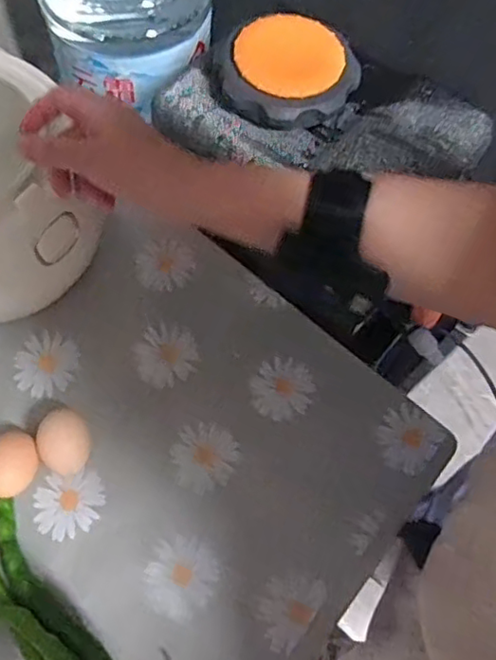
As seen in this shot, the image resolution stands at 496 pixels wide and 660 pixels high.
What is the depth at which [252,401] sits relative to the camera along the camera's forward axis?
54.6cm

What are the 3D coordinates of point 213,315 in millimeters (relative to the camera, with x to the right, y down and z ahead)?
(-33, -15, 578)

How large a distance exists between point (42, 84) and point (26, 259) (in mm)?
148

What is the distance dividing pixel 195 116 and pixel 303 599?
0.398 m

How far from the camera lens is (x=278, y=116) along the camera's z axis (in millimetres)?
472

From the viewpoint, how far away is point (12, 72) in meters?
0.478

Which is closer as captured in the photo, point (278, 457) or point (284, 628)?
point (284, 628)

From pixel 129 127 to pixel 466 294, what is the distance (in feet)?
0.769

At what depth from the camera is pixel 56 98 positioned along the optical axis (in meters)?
0.392

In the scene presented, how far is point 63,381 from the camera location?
542 mm

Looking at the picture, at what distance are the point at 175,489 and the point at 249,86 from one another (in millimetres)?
337

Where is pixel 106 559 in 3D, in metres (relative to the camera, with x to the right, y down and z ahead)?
(-0.114, 0.182, 0.493)

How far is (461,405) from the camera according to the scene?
1384 millimetres

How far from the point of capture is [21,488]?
48.7cm

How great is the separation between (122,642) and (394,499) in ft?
0.790

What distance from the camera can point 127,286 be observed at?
56.9cm

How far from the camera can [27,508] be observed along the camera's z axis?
50.2 centimetres

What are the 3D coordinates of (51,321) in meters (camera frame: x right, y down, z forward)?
(-0.183, -0.009, 0.553)

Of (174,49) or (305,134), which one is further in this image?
(174,49)

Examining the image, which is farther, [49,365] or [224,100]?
[49,365]
